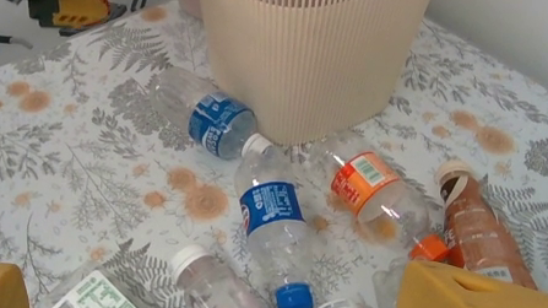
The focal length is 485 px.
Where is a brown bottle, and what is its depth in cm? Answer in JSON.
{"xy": [471, 228], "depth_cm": 42.0}
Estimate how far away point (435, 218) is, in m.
0.49
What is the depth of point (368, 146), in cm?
55.8
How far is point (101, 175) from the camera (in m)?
0.55
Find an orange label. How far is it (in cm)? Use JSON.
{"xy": [366, 183], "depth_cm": 45.3}
